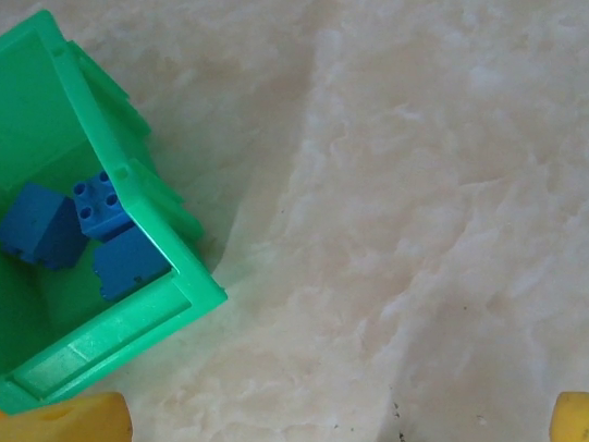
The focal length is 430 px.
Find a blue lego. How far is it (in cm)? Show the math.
Pixel: (39, 232)
Edge pixels: (29, 262), (62, 195)
Size in pixels = √((62 − 29)² + (262 − 195)²) = 75 px
True size ≈ 4.3 cm
Distance from the camera = focal length × true size ÷ size in pixels = 430 × 4.3 ÷ 75 = 24.7 cm
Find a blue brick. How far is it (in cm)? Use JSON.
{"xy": [129, 261], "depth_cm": 22.7}
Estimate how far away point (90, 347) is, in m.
0.211
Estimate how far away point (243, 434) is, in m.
0.226
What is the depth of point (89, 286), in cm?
26.3
